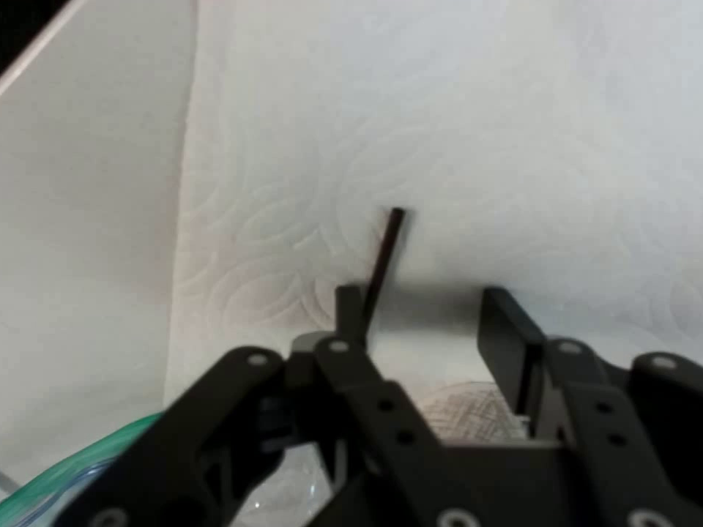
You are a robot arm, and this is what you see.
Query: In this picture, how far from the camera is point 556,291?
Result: About 0.169 m
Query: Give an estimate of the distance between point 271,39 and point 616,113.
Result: About 0.087 m
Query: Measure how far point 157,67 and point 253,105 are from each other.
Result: About 0.025 m
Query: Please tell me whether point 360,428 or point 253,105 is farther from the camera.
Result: Point 253,105
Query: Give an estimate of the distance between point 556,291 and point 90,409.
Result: About 0.180 m
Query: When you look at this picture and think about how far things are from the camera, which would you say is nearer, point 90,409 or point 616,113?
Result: Point 616,113
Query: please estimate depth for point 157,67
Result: About 0.133 m
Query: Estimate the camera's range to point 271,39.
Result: About 0.128 m
